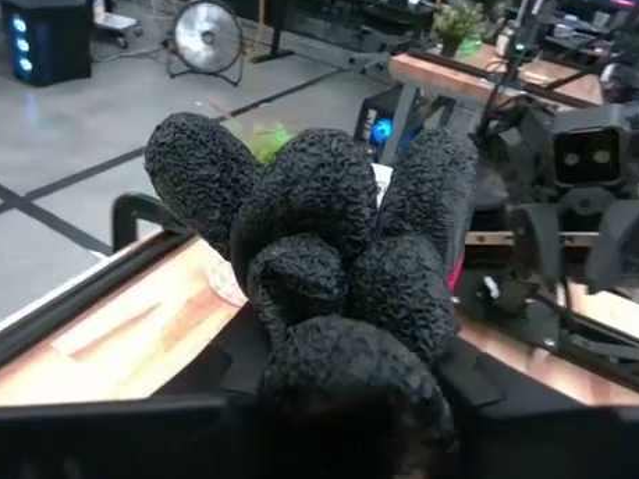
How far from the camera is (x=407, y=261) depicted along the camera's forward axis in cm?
8.3

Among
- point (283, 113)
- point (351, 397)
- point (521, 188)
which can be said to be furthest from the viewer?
point (283, 113)

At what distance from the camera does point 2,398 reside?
33.7 cm

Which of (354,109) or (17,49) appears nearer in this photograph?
(17,49)

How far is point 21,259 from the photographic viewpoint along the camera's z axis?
5.287ft

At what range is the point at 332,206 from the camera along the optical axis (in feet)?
0.282

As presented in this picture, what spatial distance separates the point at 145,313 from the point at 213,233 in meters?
0.372

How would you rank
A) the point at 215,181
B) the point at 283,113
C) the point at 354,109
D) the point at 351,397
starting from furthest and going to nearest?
the point at 354,109 → the point at 283,113 → the point at 215,181 → the point at 351,397

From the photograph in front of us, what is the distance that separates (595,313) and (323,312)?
1.956ft

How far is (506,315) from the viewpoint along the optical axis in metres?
0.513

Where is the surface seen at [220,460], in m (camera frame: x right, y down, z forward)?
(-0.008, 0.018, 0.036)

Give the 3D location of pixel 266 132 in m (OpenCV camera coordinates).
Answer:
(-0.050, -0.100, 0.424)

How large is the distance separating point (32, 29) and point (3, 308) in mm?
2141

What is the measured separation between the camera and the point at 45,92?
2852mm

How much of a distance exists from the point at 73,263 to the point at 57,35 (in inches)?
79.92

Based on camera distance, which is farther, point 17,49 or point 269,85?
point 269,85

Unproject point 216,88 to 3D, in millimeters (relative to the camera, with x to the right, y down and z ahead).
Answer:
(-805, -1177, 3481)

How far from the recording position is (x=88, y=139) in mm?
2454

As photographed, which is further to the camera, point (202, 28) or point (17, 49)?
point (202, 28)

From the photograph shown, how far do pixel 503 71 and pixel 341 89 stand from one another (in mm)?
2411

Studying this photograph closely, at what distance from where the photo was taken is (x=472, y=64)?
1.689m

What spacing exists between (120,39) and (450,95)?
3.257 metres

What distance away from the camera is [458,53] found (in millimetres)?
1826
